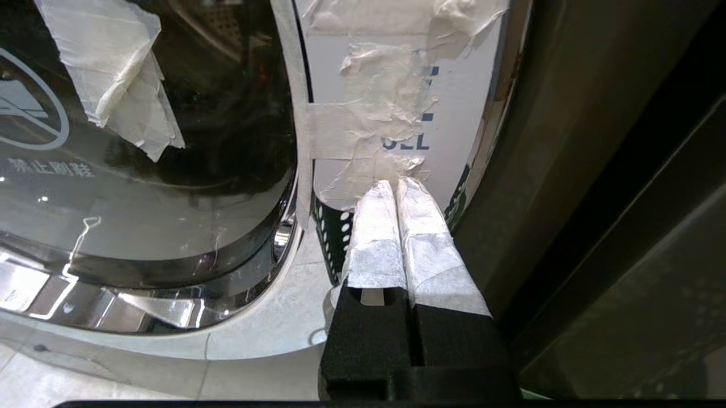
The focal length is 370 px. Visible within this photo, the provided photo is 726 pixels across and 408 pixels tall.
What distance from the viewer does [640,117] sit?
0.582 ft

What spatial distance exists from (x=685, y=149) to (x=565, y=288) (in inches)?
5.32

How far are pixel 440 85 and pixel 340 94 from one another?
3.9cm

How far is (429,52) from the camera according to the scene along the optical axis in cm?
13.2

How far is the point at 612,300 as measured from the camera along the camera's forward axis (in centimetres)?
24.7

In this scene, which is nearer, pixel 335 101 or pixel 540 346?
pixel 335 101

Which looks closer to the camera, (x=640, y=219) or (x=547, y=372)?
(x=640, y=219)

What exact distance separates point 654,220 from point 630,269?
0.04 meters

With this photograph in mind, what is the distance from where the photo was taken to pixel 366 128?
15.2 centimetres

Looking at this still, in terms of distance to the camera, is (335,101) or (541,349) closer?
(335,101)

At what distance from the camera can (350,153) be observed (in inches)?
6.22

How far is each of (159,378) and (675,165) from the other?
0.65m

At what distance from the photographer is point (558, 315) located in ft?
0.96

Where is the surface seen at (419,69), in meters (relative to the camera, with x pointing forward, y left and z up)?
(0.136, -0.021, 0.048)

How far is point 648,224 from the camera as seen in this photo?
0.664ft

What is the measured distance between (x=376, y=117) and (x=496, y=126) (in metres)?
0.05

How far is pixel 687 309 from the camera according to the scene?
0.22 metres

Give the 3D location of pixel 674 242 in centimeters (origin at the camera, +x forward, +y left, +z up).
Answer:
(19.6, -16.8, -2.3)

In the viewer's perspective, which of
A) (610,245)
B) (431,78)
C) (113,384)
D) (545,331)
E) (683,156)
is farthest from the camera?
(113,384)

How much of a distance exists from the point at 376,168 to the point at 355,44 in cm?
5.4

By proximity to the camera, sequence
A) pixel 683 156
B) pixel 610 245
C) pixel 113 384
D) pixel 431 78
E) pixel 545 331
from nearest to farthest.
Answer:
pixel 431 78
pixel 683 156
pixel 610 245
pixel 545 331
pixel 113 384

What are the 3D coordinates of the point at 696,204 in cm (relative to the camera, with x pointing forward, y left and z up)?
(17.8, -16.3, -0.2)

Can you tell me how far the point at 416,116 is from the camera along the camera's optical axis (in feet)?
0.49
